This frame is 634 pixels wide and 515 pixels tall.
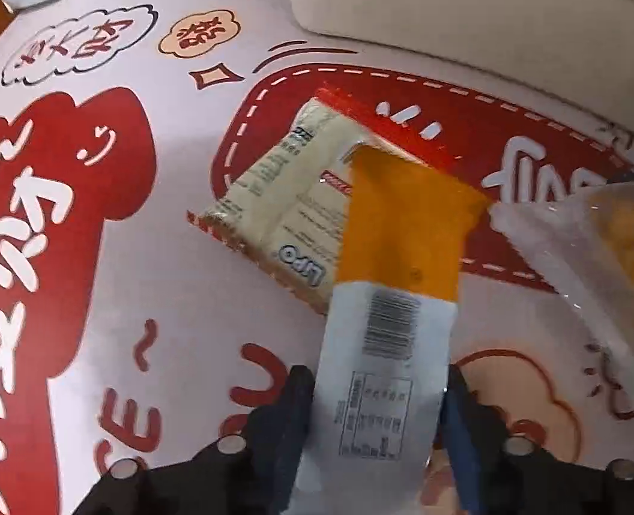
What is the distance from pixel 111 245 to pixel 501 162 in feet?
0.586

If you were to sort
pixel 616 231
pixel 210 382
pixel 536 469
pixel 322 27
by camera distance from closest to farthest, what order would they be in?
pixel 536 469
pixel 616 231
pixel 210 382
pixel 322 27

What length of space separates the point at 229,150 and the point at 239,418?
112mm

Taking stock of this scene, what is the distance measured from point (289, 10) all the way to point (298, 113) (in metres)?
0.091

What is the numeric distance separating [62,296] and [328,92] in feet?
0.511

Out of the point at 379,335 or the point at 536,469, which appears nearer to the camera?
the point at 536,469

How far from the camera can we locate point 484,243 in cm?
13.5

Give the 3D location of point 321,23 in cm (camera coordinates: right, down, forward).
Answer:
(-0.2, -12.4, 16.7)

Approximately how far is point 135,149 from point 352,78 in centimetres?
11.4

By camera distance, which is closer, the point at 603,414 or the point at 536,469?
the point at 536,469

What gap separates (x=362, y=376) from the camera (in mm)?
99

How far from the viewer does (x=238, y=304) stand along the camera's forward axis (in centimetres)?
13.7

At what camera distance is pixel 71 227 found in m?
0.158

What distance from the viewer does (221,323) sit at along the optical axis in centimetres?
13.5

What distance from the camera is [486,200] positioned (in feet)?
0.392

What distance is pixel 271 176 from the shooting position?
13.3 cm

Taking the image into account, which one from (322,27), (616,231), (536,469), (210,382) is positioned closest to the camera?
(536,469)

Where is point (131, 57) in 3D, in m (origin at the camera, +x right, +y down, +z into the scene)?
(-0.126, -0.131, 0.195)

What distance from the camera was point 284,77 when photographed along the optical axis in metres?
0.171

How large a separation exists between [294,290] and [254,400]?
43 mm

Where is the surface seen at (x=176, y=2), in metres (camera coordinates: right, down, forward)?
(-0.111, -0.189, 0.212)

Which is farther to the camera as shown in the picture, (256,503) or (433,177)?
(433,177)

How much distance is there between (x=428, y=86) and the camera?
0.161 metres
